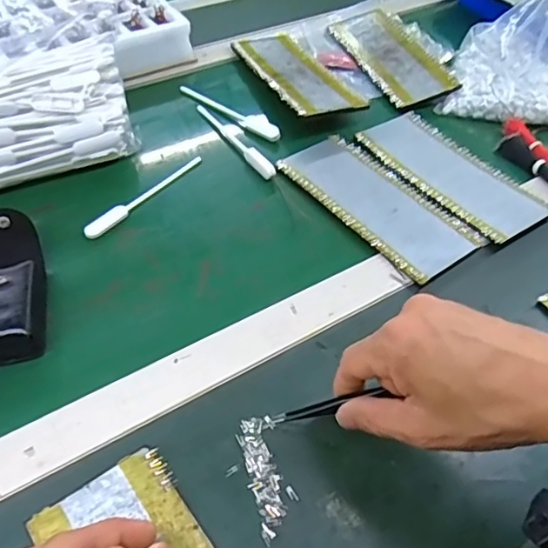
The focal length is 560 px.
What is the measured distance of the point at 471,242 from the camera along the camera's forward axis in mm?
498

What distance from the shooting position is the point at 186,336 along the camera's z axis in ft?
1.420

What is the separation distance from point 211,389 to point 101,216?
0.667ft

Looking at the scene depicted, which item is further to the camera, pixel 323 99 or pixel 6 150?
pixel 323 99

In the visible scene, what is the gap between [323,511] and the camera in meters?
0.346

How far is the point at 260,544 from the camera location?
0.329 meters

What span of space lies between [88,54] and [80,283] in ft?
0.723

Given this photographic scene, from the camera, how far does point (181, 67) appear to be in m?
0.676

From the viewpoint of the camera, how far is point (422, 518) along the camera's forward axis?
34.7cm

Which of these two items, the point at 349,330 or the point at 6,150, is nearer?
the point at 349,330

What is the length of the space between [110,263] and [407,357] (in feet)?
0.938

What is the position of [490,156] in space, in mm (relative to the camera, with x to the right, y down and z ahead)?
(235, -128, 605)

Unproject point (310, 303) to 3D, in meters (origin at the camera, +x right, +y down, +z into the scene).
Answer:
(0.030, 0.024, 0.452)

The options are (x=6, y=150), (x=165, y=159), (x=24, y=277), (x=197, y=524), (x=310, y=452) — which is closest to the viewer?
(x=197, y=524)

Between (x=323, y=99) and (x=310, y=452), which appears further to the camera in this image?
(x=323, y=99)

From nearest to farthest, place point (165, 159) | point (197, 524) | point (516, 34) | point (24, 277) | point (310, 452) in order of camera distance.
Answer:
point (197, 524), point (310, 452), point (24, 277), point (165, 159), point (516, 34)

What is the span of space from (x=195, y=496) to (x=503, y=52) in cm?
60.2

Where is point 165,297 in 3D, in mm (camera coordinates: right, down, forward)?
(-89, 20, 456)

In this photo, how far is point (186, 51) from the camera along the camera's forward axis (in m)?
0.666

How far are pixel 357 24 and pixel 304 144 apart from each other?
252 millimetres

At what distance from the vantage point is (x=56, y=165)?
52.6cm

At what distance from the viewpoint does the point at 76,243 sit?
0.487m

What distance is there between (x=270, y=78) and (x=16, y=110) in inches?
10.76
